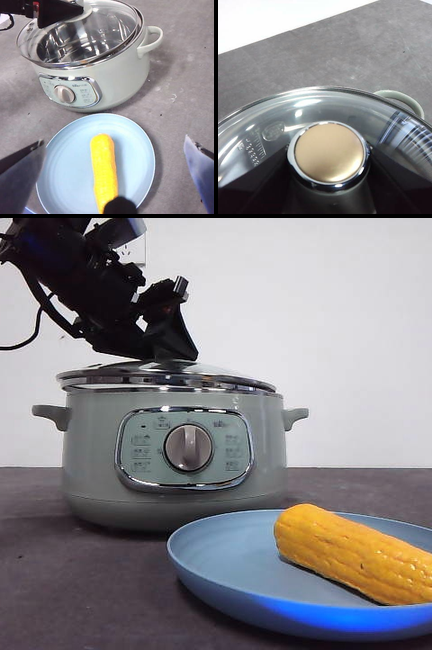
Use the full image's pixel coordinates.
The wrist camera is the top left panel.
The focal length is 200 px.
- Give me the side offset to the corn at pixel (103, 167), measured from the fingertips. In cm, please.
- 2.0 cm to the left
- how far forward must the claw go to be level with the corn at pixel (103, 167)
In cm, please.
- 14.3 cm
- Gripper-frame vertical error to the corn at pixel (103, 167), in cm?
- 13.0 cm down
